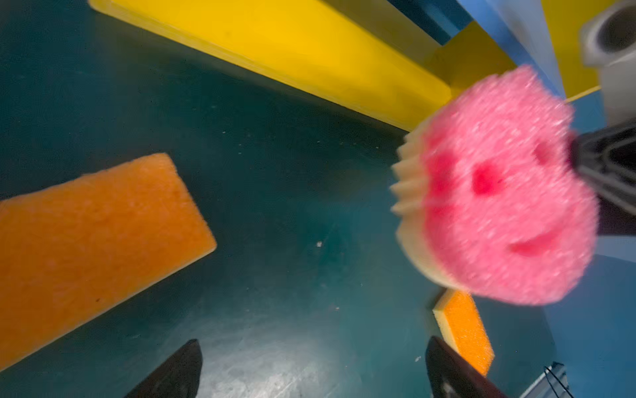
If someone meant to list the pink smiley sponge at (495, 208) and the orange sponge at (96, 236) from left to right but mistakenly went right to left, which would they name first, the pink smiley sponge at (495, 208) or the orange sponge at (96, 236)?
the pink smiley sponge
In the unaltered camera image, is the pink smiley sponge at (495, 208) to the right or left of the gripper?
right
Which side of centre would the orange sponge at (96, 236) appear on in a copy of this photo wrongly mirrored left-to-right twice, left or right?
left
